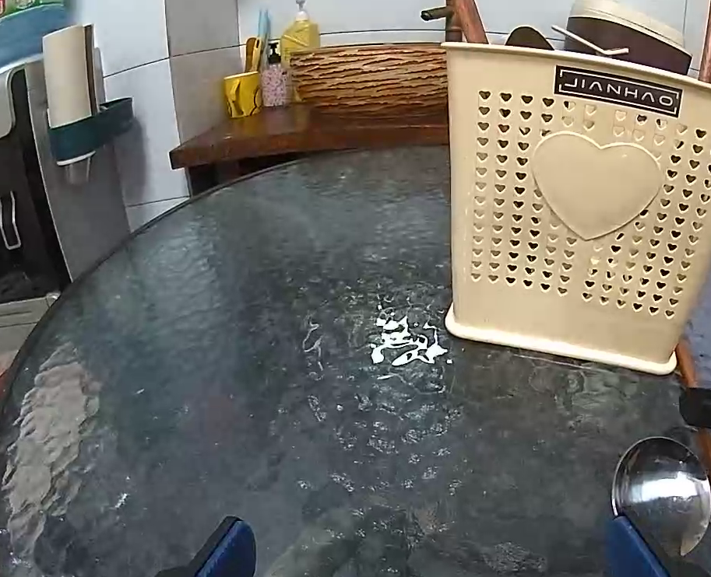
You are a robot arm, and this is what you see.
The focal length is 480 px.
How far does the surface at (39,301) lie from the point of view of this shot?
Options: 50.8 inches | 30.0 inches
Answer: 30.0 inches
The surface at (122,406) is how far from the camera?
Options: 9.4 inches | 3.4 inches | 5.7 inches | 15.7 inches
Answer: 9.4 inches
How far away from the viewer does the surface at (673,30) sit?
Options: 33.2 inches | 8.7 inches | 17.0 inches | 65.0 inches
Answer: 33.2 inches
